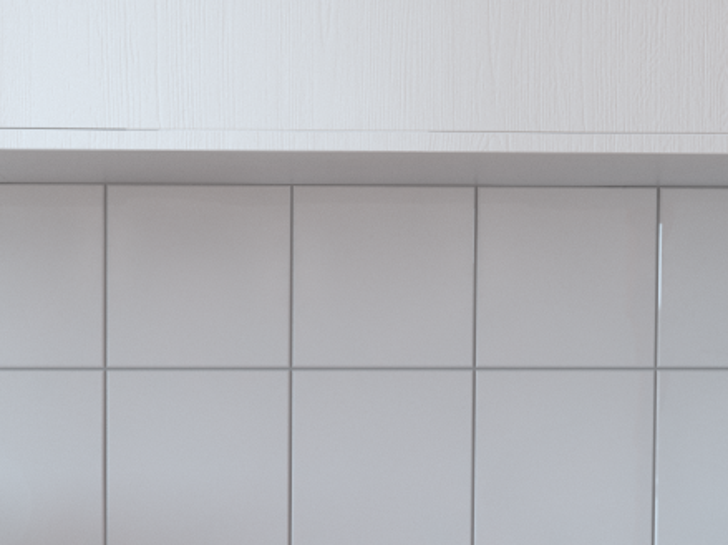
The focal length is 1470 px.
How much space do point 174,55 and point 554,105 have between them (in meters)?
0.30

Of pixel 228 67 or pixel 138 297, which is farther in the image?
pixel 138 297

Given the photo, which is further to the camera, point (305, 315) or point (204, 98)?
point (305, 315)

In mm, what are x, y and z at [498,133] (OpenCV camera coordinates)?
(102, -107, 1159)

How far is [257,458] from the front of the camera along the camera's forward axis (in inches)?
58.0

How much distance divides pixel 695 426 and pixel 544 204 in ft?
0.91

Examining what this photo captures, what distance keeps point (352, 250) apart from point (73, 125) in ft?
1.46

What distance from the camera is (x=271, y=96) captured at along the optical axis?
113 cm

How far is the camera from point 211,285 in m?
1.47

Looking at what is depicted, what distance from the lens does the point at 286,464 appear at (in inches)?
58.2

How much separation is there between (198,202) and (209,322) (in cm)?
12

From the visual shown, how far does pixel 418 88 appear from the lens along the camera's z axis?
1.15 m

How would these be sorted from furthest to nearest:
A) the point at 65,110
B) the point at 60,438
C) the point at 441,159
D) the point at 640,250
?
1. the point at 640,250
2. the point at 60,438
3. the point at 441,159
4. the point at 65,110

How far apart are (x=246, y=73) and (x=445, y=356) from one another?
48cm

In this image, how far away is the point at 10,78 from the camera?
1.10m

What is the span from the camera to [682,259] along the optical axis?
1546 mm

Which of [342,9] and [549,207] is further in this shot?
[549,207]

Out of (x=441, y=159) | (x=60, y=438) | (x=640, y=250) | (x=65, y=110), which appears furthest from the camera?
(x=640, y=250)

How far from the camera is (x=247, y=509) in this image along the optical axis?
1471 millimetres

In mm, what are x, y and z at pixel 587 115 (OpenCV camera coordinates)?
(171, -121, 1169)

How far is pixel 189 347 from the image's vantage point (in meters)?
1.46

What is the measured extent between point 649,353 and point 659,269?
0.09 m

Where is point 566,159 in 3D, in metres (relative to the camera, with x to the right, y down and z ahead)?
(0.16, -0.09, 1.23)
